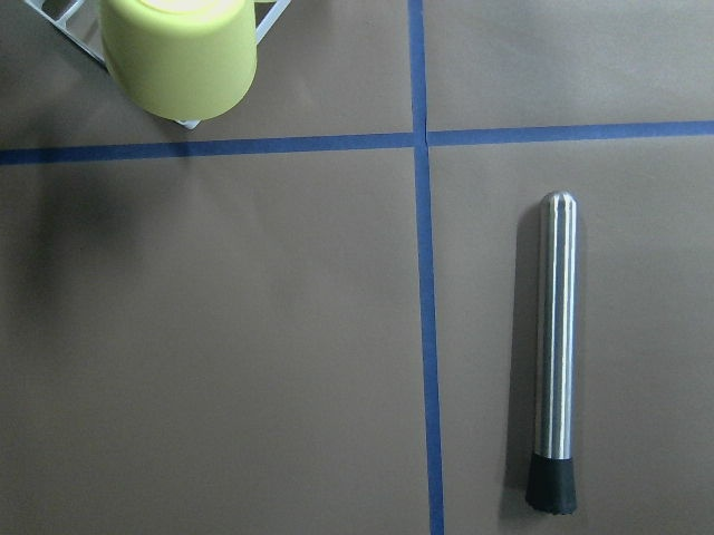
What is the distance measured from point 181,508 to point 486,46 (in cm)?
37.7

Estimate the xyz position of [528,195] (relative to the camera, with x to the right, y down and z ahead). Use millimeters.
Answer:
(116, -51, 352)

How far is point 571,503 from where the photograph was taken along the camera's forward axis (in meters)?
0.34

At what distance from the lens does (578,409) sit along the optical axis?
358 mm

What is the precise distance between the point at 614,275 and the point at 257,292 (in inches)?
9.60

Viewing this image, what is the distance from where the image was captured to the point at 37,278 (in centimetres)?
34.8

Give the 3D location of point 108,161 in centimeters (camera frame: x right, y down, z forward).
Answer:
(-16.6, -7.3, 34.6)

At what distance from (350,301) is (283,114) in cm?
13.4

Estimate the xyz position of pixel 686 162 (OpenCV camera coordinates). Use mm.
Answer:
(225, -74, 353)

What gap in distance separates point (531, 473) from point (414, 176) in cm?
21.3

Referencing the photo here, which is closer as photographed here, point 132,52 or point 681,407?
point 132,52

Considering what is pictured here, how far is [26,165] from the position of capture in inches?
13.58

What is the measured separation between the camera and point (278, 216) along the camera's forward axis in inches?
13.77

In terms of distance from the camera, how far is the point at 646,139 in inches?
13.86

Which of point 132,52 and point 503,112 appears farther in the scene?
point 503,112

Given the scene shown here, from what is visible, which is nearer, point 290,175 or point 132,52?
point 132,52

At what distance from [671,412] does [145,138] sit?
40.5 cm

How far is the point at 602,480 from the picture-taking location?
360 mm

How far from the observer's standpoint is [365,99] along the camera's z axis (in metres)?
0.35

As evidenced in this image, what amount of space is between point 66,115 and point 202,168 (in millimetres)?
97

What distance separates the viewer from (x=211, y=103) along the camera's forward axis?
257 millimetres
